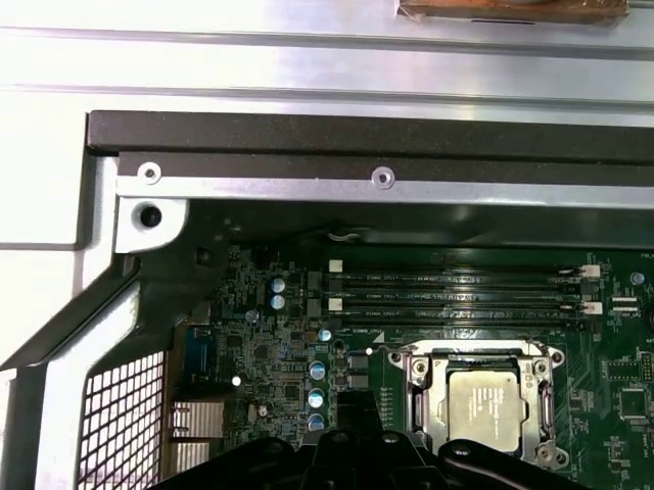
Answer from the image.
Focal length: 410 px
[request] Range to the cpu cover @ x=421, y=392?
[reply] The cpu cover @ x=421, y=392 sits about 222 mm away.
[request] Farther one, the spot at pixel x=15, y=436 or the spot at pixel x=185, y=40?
[reply] The spot at pixel x=185, y=40 is farther.
[request] Distance between the cpu cover @ x=421, y=392 and the spot at pixel x=185, y=40 please
[reply] My estimate is 267 mm.
[request] Between the spot at pixel x=627, y=23 and the spot at pixel x=286, y=405, which is further from where the shot was taken?
[reply] Looks like the spot at pixel x=627, y=23.
